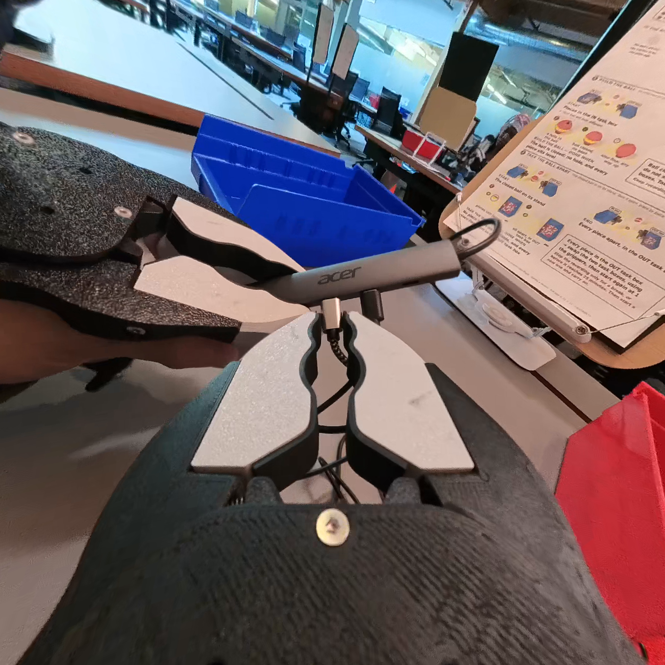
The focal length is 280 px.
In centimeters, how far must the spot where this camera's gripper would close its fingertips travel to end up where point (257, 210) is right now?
21.1

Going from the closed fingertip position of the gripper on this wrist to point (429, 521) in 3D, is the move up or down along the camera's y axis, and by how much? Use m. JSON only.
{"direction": "down", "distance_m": 0.042}

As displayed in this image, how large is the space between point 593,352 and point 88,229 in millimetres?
494

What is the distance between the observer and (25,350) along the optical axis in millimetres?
104

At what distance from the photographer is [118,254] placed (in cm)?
10.7

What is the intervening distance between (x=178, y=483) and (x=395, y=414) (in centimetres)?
5.4

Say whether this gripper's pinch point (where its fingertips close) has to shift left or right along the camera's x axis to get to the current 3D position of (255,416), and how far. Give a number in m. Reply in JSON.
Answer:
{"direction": "left", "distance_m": 0.021}

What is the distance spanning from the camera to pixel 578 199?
1.238 feet

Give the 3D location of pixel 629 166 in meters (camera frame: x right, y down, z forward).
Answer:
(0.382, -0.213, 0.359)

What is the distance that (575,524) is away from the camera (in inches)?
8.63

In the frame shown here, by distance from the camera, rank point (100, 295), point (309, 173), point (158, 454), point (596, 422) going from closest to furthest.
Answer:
1. point (158, 454)
2. point (100, 295)
3. point (596, 422)
4. point (309, 173)

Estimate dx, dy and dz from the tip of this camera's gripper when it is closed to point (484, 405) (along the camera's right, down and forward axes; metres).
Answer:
(0.184, 0.096, 0.194)

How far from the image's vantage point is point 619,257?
13.80 inches

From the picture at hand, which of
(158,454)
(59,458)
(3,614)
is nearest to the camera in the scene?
(158,454)

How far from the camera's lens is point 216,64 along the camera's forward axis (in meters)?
1.16

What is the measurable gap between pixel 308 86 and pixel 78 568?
3.48 m

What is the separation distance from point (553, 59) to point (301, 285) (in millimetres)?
7776

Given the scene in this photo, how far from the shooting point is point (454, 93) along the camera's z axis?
1.62 metres

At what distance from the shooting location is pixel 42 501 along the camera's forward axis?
0.469ft

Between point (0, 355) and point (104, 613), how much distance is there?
112 millimetres

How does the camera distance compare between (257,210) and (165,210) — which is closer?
(165,210)

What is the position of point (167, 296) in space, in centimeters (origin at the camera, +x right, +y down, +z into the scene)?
(-6.3, -1.4, 10.7)

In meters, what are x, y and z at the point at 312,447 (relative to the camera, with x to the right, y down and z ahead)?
(-0.005, 0.030, 0.074)

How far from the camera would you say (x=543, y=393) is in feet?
1.35

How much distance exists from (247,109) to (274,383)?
97.6cm
